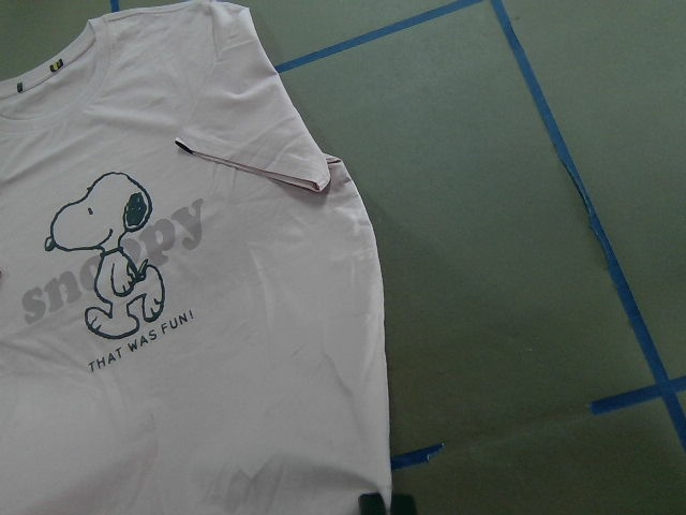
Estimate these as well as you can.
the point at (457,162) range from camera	46 centimetres.
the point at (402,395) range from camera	42 centimetres.
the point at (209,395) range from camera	44 centimetres.
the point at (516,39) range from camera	48 centimetres.
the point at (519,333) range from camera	41 centimetres.
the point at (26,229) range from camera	52 centimetres.
